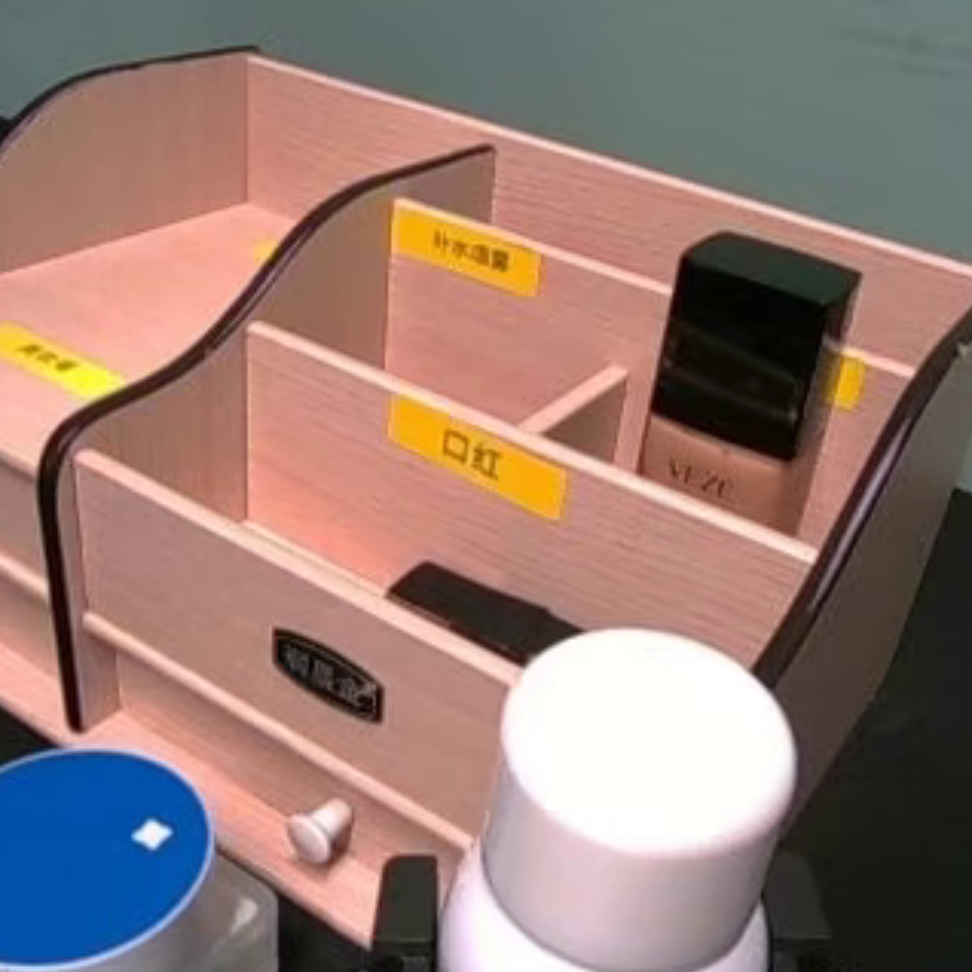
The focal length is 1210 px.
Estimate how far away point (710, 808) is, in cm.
12.4
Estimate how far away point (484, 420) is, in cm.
28.0
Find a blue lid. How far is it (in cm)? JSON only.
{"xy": [68, 854], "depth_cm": 22.3}
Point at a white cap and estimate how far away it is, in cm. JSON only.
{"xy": [652, 759], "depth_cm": 12.9}
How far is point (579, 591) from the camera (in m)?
0.281
